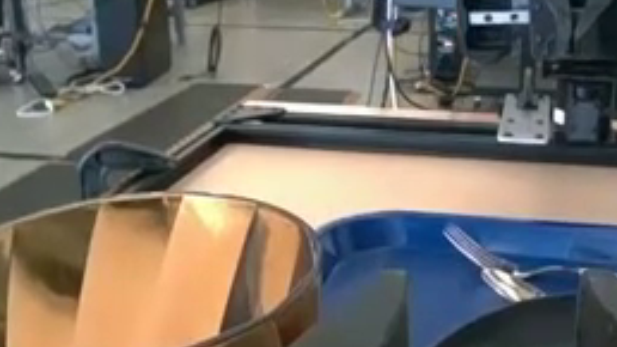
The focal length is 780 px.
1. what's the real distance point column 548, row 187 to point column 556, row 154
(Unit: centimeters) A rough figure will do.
8
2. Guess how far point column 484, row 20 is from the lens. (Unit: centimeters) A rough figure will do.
60
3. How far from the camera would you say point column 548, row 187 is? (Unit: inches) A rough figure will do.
29
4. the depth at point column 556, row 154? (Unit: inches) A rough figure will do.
32
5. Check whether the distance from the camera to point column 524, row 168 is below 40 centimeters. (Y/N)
N
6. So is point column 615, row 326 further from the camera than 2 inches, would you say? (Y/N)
Y
